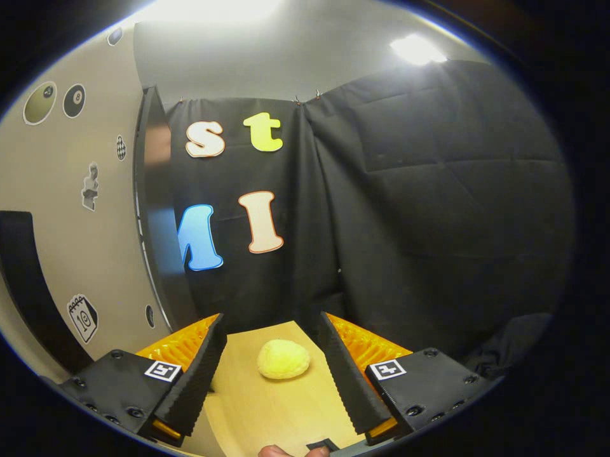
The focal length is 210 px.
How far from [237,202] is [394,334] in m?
1.006

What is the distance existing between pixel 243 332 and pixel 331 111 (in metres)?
1.330

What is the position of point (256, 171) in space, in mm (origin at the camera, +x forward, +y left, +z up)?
(915, 226, 313)

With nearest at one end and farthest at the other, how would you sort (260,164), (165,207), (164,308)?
(164,308)
(165,207)
(260,164)

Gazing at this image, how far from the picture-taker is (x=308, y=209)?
39.08 inches

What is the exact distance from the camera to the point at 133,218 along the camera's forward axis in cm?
23.0

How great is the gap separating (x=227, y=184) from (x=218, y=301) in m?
0.601

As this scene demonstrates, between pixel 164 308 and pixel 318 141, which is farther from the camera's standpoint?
pixel 318 141

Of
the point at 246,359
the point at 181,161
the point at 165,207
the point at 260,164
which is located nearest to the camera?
the point at 165,207

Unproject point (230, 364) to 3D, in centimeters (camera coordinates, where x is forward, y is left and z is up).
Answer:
(53.7, 24.4, -56.4)

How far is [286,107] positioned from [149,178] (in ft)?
3.470

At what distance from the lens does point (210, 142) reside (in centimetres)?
77.9

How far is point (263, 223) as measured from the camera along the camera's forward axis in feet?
2.967

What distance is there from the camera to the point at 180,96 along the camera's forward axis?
693mm

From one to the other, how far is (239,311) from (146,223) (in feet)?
2.395

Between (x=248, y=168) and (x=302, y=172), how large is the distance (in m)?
0.273

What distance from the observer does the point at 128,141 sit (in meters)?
0.201

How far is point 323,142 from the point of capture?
3.229 feet

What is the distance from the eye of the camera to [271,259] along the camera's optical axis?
3.027ft

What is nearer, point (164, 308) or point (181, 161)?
point (164, 308)

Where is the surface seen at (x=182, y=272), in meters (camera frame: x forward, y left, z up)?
(0.493, 0.352, -0.147)

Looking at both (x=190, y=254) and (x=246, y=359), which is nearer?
(x=246, y=359)

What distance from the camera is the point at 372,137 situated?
0.779 meters
